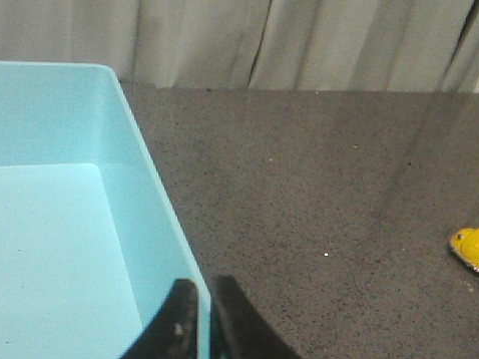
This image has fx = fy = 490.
the blue box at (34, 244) separation from fingertips: 30.1 cm
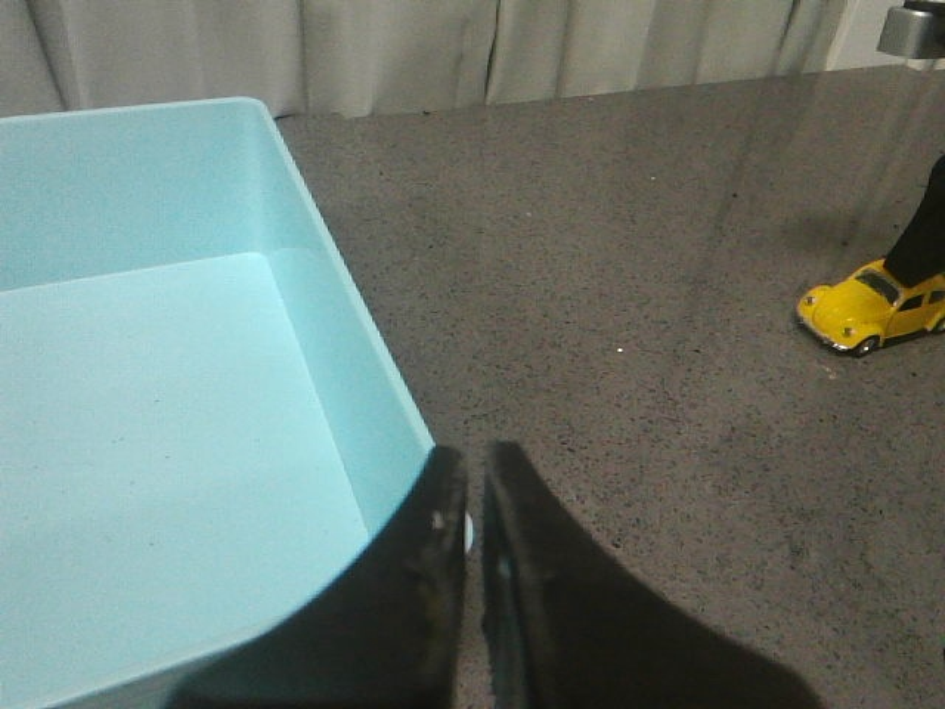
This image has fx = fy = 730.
the blue box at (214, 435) separation from fingertips: 27.1 cm
